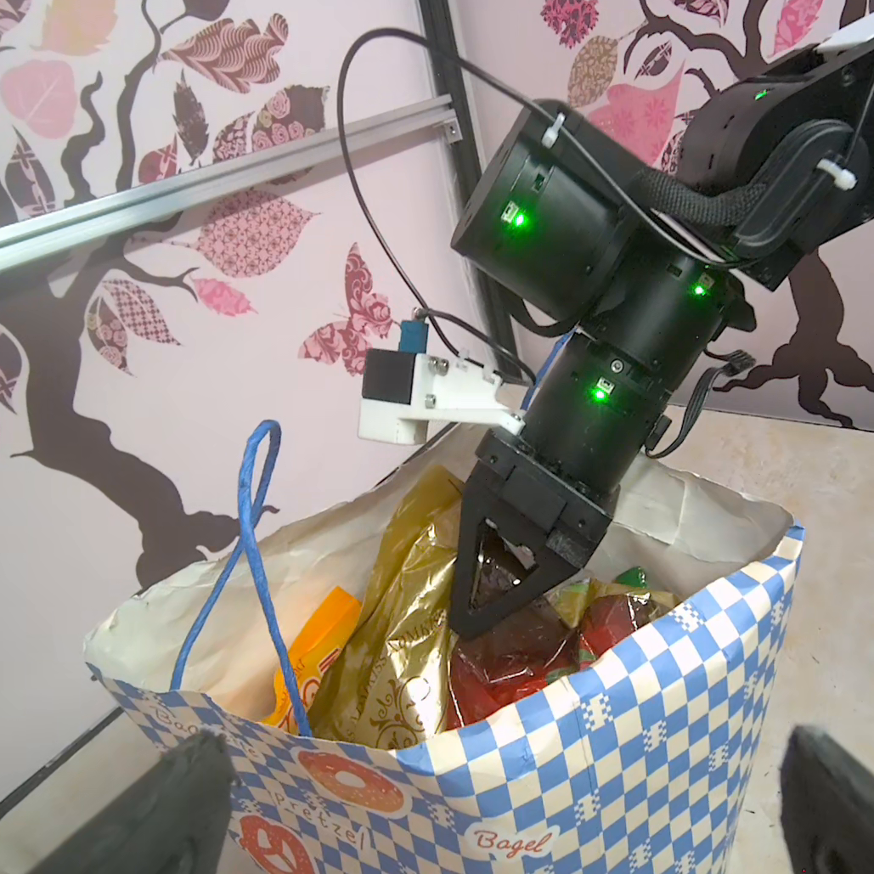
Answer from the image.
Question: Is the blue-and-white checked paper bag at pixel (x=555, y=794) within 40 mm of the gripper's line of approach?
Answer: nope

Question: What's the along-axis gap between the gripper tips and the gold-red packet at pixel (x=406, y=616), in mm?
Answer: Approximately 171 mm.

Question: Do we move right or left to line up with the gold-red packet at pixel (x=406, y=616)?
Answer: That's left.

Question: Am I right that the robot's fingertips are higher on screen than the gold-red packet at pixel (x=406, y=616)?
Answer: Nope.

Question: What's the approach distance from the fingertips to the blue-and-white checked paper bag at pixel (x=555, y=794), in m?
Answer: Something like 0.054 m.

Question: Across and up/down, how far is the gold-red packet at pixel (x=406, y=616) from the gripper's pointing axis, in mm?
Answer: You'd move 46 mm left and 126 mm down.

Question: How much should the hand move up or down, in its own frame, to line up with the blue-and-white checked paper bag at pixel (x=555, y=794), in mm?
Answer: It's 88 mm down.

